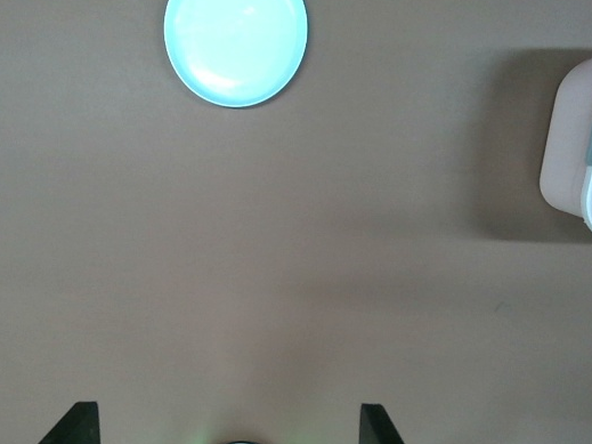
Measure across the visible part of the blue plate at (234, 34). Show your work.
Physical size ~ 18.1 cm
Edge pixels: (165, 45), (305, 45)
Size in the image = 305 - 165 = 140 px
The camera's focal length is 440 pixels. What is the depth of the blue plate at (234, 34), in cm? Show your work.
Distance = focal length * physical size / size in the image = 440 * 18.1 / 140 = 56.9 cm
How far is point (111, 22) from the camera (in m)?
0.584
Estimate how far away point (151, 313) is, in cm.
69.2
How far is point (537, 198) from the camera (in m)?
0.624
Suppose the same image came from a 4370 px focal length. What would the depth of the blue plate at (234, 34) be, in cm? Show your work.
Distance = focal length * physical size / size in the image = 4370 * 18.1 / 140 = 565.0 cm
